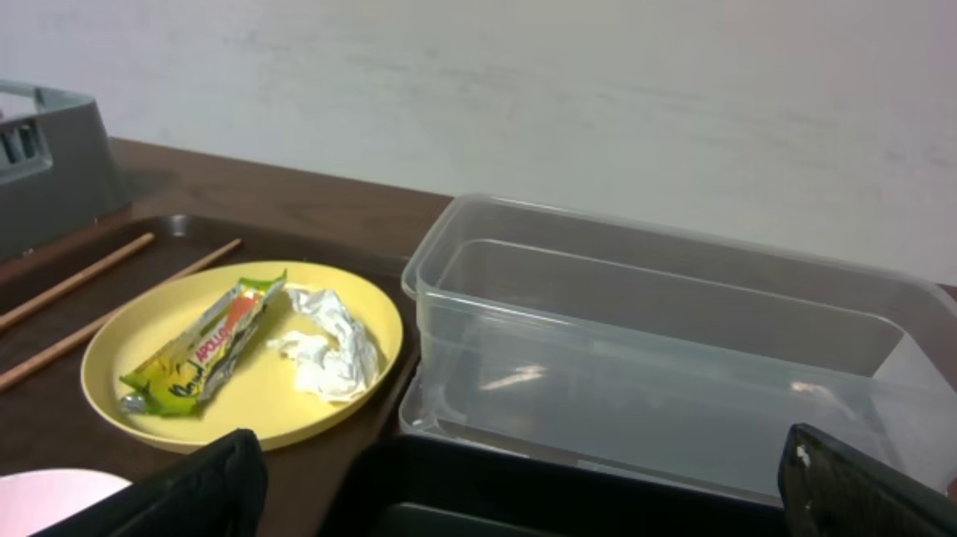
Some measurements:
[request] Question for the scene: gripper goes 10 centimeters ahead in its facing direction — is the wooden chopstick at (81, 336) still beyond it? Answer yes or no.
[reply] yes
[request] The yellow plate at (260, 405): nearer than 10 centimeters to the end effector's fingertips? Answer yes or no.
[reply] no
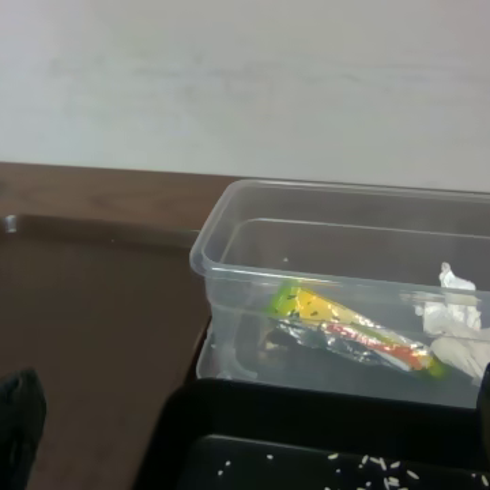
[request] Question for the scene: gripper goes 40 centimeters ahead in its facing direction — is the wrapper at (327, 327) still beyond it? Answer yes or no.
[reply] no
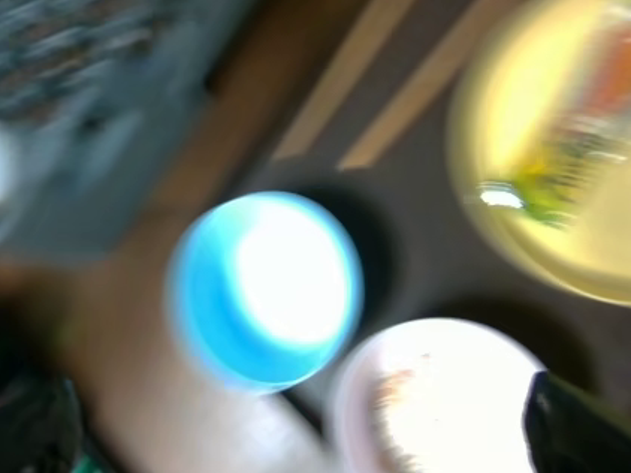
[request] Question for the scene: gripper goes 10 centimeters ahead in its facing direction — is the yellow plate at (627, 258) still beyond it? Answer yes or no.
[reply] yes
